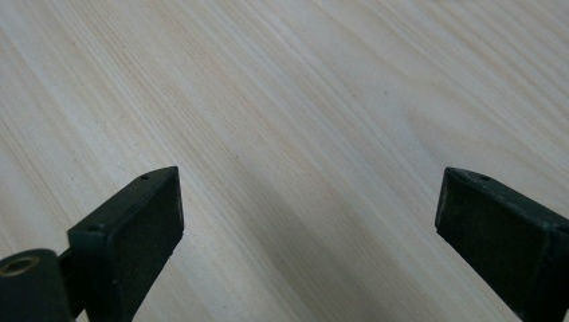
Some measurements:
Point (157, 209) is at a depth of 7.7 cm.
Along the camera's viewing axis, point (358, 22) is 15.5 cm out.
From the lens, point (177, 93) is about 15.2 cm away.
